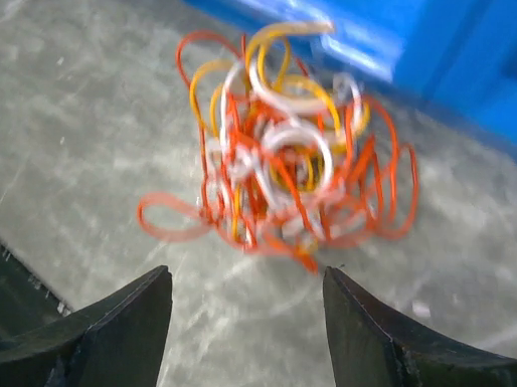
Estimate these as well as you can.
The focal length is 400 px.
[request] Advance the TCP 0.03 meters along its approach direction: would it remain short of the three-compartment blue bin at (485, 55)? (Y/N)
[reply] N
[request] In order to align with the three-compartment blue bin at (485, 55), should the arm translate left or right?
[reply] It's right for the three-compartment blue bin at (485, 55).
